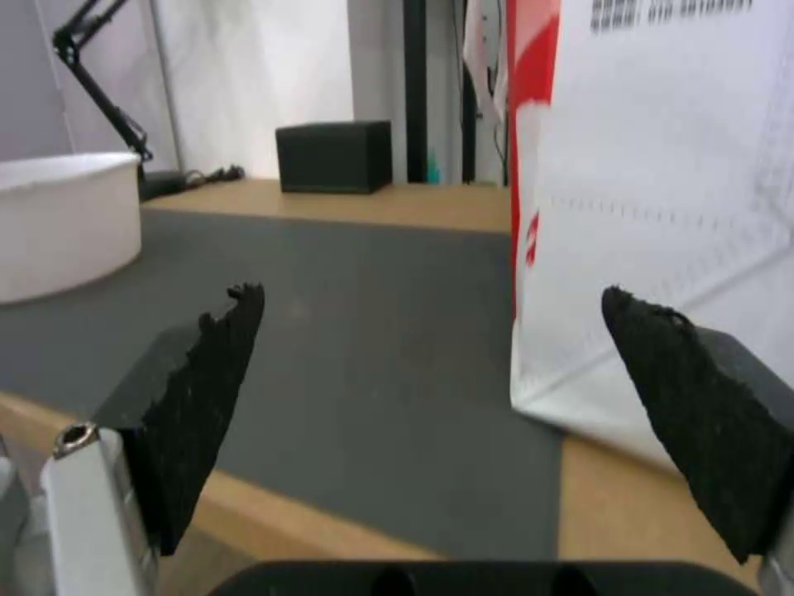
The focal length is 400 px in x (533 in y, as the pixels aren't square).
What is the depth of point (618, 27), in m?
0.18
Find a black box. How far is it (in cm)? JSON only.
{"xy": [323, 156], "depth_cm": 77.3}
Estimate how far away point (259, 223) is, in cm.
64.7
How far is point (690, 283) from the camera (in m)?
0.18
